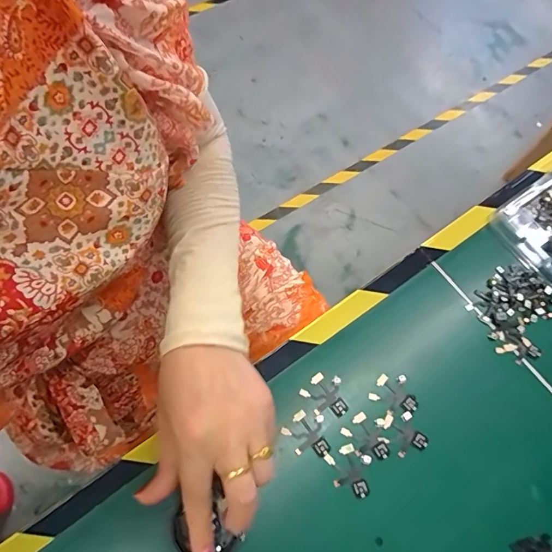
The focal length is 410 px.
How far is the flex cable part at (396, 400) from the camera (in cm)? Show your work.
Edges: (375, 380), (418, 408)
True size ~ 4.0 cm
Size in pixels = sqrt((418 - 375)**2 + (408 - 380)**2) = 51 px
Distance from the camera = focal length * true size / size in pixels = 410 * 4.0 / 51 = 32.2 cm
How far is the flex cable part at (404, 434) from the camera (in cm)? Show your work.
Edges: (389, 409), (419, 451)
True size ~ 3.9 cm
Size in pixels = sqrt((419 - 389)**2 + (451 - 409)**2) = 52 px
Distance from the camera = focal length * true size / size in pixels = 410 * 3.9 / 52 = 30.8 cm
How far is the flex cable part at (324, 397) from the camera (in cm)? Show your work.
Edges: (298, 392), (348, 409)
True size ~ 4.1 cm
Size in pixels = sqrt((348 - 298)**2 + (409 - 392)**2) = 53 px
Distance from the camera = focal length * true size / size in pixels = 410 * 4.1 / 53 = 31.7 cm
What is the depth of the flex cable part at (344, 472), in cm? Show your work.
Edges: (342, 446), (362, 499)
True size ~ 4.1 cm
Size in pixels = sqrt((362 - 342)**2 + (499 - 446)**2) = 57 px
Distance from the camera = focal length * true size / size in pixels = 410 * 4.1 / 57 = 29.5 cm
